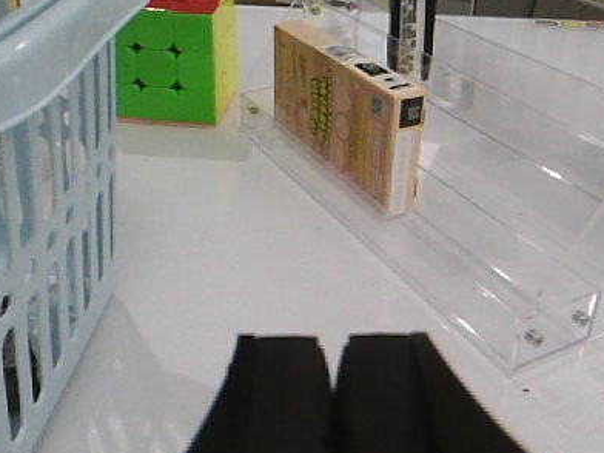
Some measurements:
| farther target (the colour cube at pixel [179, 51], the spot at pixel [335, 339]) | The colour cube at pixel [179, 51] |
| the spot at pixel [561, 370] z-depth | 37 centimetres |
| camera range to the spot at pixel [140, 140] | 58 centimetres |
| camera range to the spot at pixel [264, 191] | 51 centimetres |
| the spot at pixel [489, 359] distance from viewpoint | 38 centimetres |
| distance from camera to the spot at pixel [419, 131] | 45 centimetres |
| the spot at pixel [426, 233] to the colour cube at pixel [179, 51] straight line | 23 centimetres |
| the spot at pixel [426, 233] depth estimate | 47 centimetres |
